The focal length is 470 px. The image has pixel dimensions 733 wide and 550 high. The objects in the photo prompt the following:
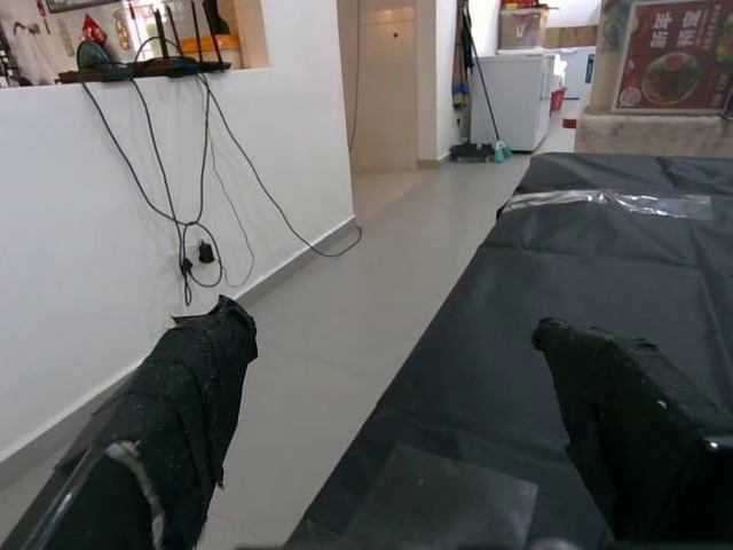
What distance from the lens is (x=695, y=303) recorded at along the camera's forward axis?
0.285 meters

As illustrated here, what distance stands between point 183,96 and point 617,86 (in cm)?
109.3

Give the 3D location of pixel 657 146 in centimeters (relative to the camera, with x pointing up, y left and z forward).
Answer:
(27.2, -58.1, 95.2)

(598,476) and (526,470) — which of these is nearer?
(598,476)

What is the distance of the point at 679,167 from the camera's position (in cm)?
55.0

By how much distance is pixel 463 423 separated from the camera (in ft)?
0.678

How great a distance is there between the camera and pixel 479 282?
0.323 m

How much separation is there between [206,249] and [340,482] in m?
1.410

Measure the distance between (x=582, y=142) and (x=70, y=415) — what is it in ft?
4.493

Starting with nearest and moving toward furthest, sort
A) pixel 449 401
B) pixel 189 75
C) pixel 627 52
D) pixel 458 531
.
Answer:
pixel 458 531, pixel 449 401, pixel 627 52, pixel 189 75

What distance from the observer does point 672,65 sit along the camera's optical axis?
919mm

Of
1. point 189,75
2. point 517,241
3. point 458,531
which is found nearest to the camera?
point 458,531

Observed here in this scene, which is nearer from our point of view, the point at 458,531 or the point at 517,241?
the point at 458,531

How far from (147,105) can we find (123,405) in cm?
135.1

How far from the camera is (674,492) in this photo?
0.064 meters

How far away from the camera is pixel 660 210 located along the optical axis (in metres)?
0.428

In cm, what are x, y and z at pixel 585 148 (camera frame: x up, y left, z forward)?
(28.6, -46.7, 102.3)

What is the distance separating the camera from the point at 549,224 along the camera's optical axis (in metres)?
0.412

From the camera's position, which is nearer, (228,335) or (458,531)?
(228,335)

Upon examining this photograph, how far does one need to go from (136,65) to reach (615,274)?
4.127ft

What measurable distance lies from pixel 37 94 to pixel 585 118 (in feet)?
3.773

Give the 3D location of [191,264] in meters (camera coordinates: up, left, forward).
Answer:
(0.047, 0.552, 1.443)

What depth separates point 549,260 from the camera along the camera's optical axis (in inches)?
13.68
